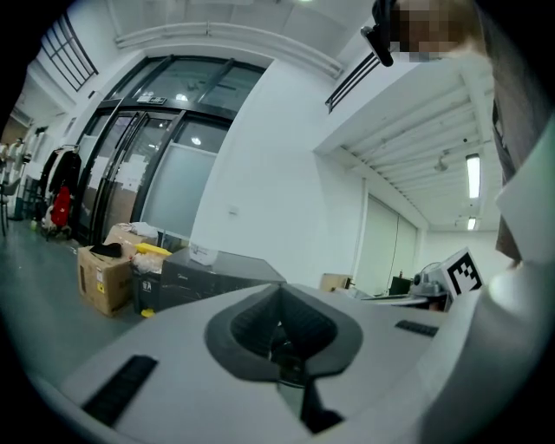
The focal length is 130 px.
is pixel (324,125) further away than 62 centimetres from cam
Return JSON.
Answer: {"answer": true}
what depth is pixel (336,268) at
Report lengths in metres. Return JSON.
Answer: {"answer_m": 1.768}
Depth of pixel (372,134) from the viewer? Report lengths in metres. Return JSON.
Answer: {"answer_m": 1.349}
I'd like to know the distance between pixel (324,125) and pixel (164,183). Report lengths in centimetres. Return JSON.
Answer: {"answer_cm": 233.3}
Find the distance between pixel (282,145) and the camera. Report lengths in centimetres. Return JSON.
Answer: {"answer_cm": 155.9}
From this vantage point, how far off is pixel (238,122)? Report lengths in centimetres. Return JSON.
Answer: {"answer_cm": 138.8}
